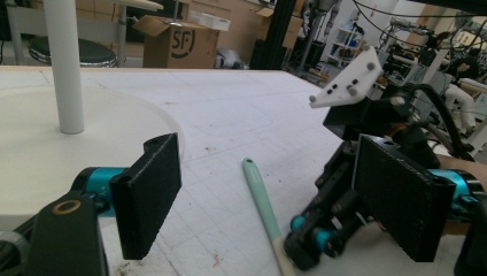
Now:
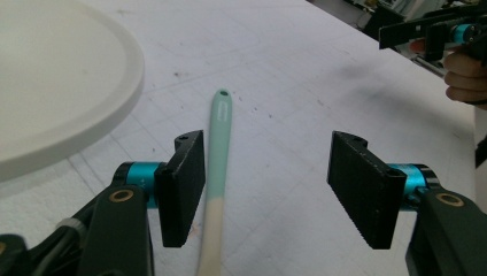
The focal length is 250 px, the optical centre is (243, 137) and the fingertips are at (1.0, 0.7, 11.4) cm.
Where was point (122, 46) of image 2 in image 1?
[169, 129]
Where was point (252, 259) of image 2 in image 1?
out of view
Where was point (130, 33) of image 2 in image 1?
[174, 119]
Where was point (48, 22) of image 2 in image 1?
[120, 113]
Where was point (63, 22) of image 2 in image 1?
[129, 113]
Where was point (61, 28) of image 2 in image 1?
[128, 117]
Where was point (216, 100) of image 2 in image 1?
[247, 166]
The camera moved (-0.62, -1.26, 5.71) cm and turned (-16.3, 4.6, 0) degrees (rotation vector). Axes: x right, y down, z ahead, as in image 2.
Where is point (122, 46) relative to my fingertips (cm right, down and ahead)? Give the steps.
In image 1: (169, 129)
Lens distortion: small
Corrected for the turn = (169, 129) rotated by (16.3, -4.6, 0) degrees = (142, 54)
Parallax in x = 142 - 122 = 20 px
Pixels from centre = 142 - 243 = -101 px
Depth = (focal length × move right - pixels from centre × move ahead) / parallax = (250 × (-0.62) - (-101) × 5.71) / 20 = (-155 - (-576.71)) / 20 = 421.71 / 20 = 21.1 cm
Right of the camera = (x - centre x) × depth / focal length = (122 - 243) × 21.1 / 250 = -10.2 cm
Down from the camera = (y - centre y) × depth / focal length = (46 - 137) × 21.1 / 250 = -7.7 cm
Offset = (right, down, depth) - fingertips = (-10.2, -7.7, 21.1) - (1.0, 0.7, 11.4) = (-11.2, -8.4, 9.7) cm
Between the fingers? no
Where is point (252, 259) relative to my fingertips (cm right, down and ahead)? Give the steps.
In image 1: out of view, so can't triangulate
Depth ≈ 12.7 cm
Right of the camera = (x - centre x) × depth / focal length = (252 - 243) × 12.7 / 250 = 0.5 cm
Down from the camera = (y - centre y) × depth / focal length = (259 - 137) × 12.7 / 250 = 6.2 cm
Offset = (right, down, depth) - fingertips = (0.5, 6.2, 12.7) - (1.0, 0.7, 11.4) = (-0.5, 5.5, 1.3) cm
Between the fingers? no
